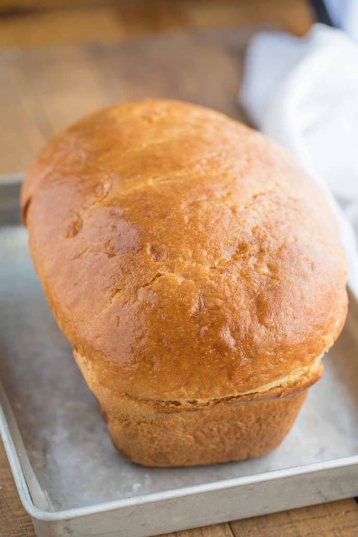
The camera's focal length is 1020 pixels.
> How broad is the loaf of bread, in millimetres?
I'd put it at 138mm.
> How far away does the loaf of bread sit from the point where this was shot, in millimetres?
Maybe 463mm.
